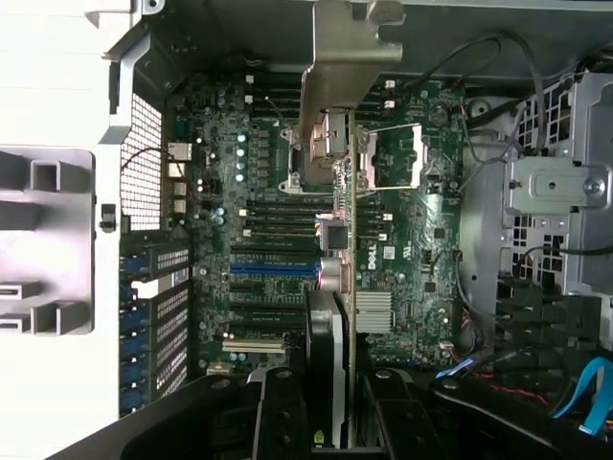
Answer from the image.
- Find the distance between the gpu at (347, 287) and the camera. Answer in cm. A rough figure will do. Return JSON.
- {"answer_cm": 14}
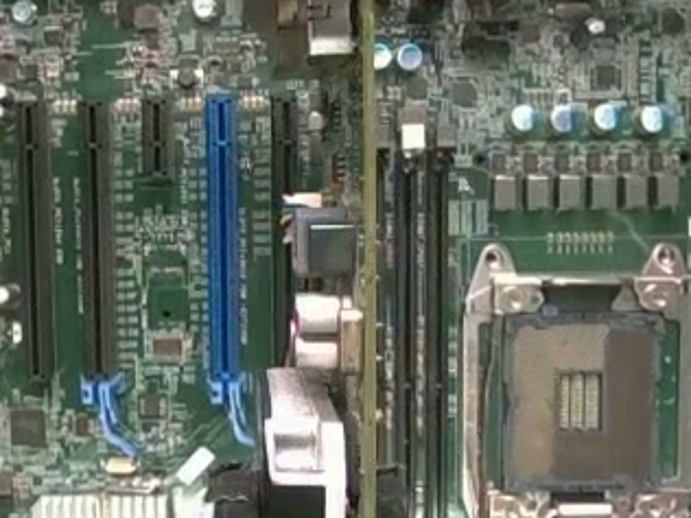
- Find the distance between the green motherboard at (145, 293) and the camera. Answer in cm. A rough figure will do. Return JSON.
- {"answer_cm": 28}
